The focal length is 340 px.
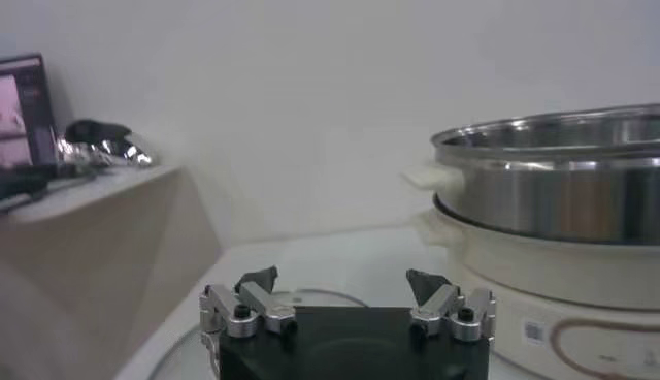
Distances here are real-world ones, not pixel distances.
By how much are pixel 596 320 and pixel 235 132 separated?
2.199 ft

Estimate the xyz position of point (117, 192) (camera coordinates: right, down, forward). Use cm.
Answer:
(-35.9, 0.2, 56.2)

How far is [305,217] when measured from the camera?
2.507 ft

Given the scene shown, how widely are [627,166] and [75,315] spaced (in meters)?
1.157

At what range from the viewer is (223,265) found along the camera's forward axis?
684mm

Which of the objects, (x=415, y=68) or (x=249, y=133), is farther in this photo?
(x=249, y=133)

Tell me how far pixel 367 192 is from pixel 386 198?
42mm

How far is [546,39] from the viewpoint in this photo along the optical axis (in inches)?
24.88

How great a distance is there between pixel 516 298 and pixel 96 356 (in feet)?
3.546

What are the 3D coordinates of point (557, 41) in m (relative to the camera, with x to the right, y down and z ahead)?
(0.424, -0.281, 0.631)

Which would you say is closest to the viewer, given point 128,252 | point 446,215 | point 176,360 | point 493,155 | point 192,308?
point 493,155

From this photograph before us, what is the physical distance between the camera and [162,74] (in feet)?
2.369

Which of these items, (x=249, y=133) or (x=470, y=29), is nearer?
(x=470, y=29)

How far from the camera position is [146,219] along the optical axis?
807 mm

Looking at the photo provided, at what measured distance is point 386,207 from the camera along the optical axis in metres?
0.739

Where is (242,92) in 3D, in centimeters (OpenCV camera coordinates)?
(-18.7, -20.8, 71.4)

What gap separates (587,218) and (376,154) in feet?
1.628

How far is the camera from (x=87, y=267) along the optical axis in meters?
0.855

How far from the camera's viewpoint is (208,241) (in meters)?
0.802

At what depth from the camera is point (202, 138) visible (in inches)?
29.38

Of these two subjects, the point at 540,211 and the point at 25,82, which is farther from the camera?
the point at 25,82

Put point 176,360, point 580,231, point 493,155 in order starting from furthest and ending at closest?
point 176,360 → point 493,155 → point 580,231

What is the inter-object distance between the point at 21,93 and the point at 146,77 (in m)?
0.284
